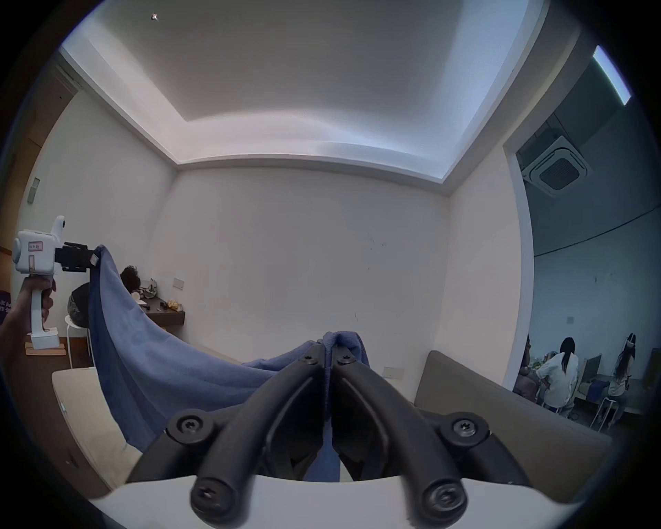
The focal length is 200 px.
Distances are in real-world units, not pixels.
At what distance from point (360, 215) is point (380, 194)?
0.935ft

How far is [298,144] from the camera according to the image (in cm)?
169.6

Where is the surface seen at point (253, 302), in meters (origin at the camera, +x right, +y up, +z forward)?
(-0.645, -0.318, 1.540)

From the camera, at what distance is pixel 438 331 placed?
1.35m

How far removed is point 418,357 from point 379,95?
2.08 m

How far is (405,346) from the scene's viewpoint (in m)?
1.39

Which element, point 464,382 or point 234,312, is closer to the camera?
point 464,382

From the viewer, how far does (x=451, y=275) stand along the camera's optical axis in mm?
1359

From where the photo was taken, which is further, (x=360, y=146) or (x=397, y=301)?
(x=360, y=146)

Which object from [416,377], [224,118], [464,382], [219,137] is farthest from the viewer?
[219,137]

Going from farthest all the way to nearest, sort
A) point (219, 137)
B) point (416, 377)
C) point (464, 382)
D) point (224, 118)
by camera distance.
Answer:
1. point (219, 137)
2. point (224, 118)
3. point (416, 377)
4. point (464, 382)

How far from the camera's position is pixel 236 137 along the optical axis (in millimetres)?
1765

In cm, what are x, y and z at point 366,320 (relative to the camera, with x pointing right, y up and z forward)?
(27.3, -43.0, 145.3)

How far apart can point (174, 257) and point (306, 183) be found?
1626mm

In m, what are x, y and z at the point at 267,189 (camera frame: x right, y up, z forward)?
(-0.599, 0.709, 1.709)

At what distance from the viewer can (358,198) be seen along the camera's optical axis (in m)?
1.63

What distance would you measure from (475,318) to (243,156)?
7.681 ft

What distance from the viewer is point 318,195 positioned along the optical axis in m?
1.66

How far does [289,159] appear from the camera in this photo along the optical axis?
1.60 meters

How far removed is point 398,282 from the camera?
1483 mm

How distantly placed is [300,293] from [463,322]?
1.21m

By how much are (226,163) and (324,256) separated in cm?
150.0

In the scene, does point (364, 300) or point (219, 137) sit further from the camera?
point (219, 137)
